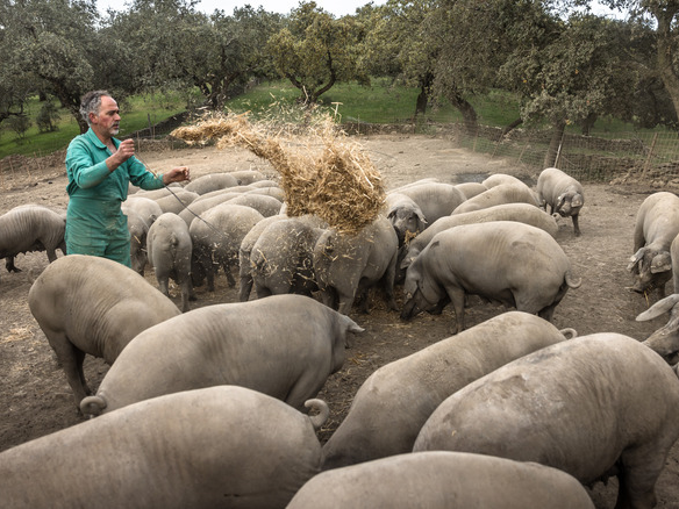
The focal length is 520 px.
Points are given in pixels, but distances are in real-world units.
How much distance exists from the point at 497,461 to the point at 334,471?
0.81 m

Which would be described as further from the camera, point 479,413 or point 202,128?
point 202,128

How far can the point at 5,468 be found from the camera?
2655 millimetres

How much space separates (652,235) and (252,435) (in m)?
7.71

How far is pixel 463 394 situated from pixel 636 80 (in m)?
18.5

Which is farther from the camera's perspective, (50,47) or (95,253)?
(50,47)

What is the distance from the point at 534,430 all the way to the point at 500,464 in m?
0.75

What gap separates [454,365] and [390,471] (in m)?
1.65

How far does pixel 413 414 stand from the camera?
149 inches

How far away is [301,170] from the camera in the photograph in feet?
20.1

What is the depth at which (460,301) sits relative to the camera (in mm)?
7015

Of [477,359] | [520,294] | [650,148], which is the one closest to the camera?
[477,359]

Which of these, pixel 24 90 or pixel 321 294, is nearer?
pixel 321 294

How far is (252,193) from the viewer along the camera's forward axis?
32.3 feet

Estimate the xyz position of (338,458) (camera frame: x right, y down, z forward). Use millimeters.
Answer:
(-5, 1454, 3713)

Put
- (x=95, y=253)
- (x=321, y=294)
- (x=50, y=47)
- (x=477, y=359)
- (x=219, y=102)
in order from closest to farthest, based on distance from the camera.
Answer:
(x=477, y=359) < (x=95, y=253) < (x=321, y=294) < (x=50, y=47) < (x=219, y=102)

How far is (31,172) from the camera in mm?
22448

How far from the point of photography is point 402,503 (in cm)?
235

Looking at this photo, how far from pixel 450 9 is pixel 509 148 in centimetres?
599

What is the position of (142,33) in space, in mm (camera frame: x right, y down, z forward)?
(-10677, -11988, 28070)

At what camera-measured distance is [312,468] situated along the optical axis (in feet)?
9.94

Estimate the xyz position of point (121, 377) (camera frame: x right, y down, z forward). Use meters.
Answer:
(-1.52, 0.86, 3.62)

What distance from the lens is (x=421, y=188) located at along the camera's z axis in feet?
33.3
